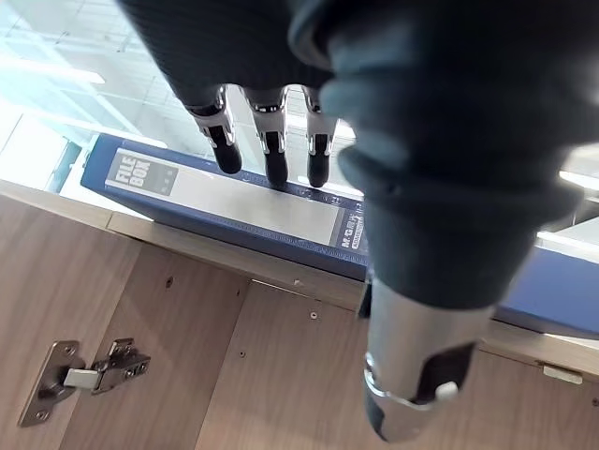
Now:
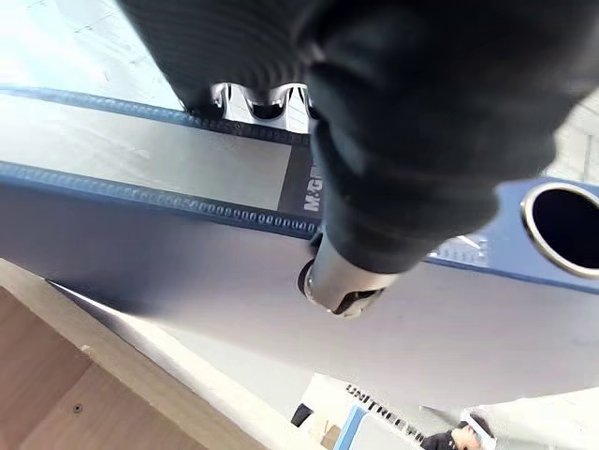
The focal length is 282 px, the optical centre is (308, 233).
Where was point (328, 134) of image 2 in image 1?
on the gripper
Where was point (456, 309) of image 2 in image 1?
out of view
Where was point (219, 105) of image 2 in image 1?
on the gripper
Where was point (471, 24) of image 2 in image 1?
on the gripper
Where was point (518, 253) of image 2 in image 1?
out of view
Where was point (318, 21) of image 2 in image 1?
on the gripper
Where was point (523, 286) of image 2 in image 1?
out of view
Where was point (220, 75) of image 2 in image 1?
on the gripper
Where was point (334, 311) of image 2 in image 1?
on the gripper
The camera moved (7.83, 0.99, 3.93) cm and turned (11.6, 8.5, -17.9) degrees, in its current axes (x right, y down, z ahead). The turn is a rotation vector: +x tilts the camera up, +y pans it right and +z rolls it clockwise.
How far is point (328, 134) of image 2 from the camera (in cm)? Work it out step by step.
Match in image 1: it moves with the camera, so can't triangulate
Estimated depth ~ 5.1 cm
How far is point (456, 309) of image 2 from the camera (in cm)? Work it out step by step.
Match in image 1: out of view, so can't triangulate
Estimated depth ~ 10.0 cm
